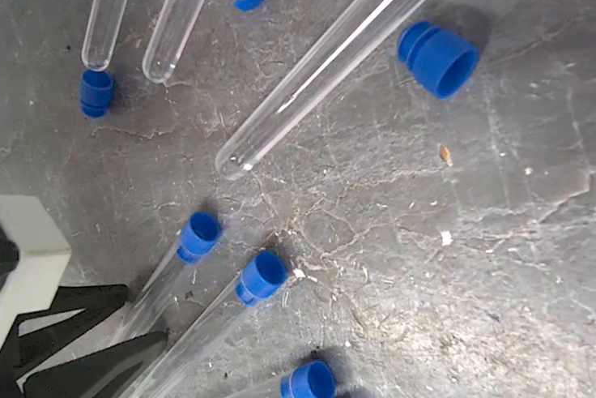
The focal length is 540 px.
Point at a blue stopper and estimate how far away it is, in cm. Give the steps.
Position in the image: (439, 55)
Endpoints: (405, 31), (467, 81)
Size in pixels = √((467 - 405)² + (81 - 31)²) = 80 px
Physical size ≈ 2.3 cm
Distance = focal length · physical size / size in pixels = 540 · 2.3 / 80 = 15.5 cm
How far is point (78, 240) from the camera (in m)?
0.327
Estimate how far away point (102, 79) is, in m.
0.264
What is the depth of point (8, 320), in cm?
18.9
